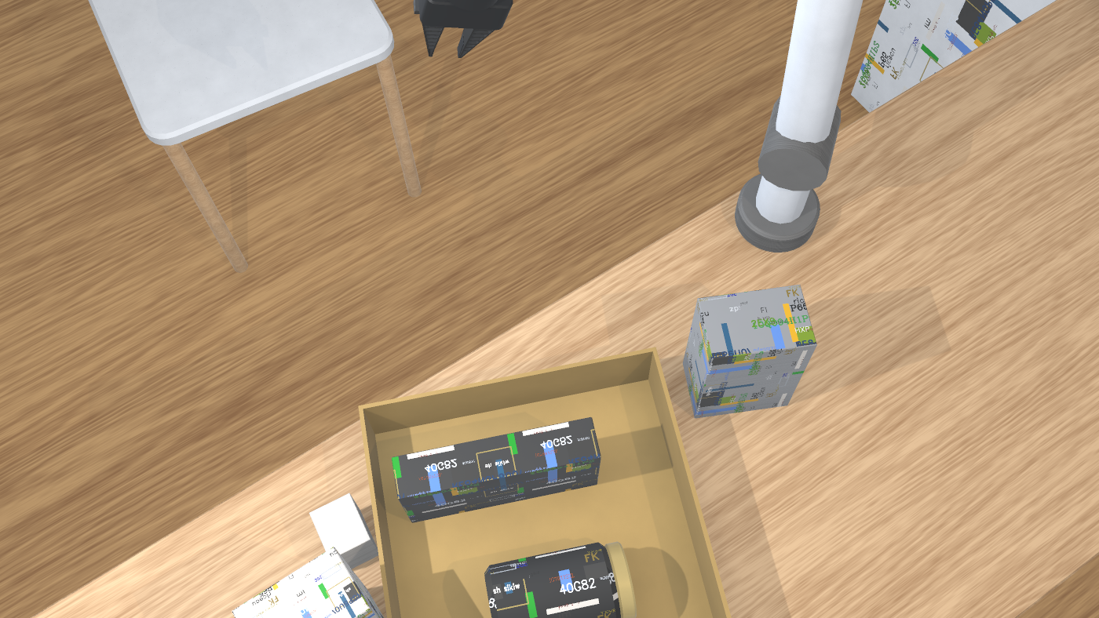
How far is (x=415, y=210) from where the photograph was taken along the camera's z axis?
7.189ft

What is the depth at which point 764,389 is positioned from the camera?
1.067 metres

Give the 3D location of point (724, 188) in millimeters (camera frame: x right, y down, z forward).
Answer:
(359, -248, 2202)

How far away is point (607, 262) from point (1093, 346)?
3.597 feet

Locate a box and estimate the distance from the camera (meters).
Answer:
(747, 350), 0.982 meters

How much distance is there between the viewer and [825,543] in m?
1.054

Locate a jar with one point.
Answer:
(564, 584)

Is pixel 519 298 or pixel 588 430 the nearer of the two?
pixel 588 430

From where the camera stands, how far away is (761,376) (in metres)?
1.034

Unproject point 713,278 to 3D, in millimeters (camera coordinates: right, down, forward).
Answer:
(183, -34, 1189)

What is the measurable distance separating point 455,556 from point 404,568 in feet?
0.167

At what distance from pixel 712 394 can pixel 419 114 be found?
55.50 inches

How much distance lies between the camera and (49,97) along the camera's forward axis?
2339 millimetres

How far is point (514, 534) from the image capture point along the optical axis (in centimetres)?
106.1

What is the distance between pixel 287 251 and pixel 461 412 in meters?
1.154

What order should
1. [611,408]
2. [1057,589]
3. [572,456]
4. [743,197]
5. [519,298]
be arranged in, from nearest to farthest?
[572,456] < [611,408] < [743,197] < [1057,589] < [519,298]

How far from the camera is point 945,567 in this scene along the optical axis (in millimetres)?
1042

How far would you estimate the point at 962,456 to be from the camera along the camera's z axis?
1092mm

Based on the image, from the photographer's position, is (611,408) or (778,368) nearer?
(778,368)
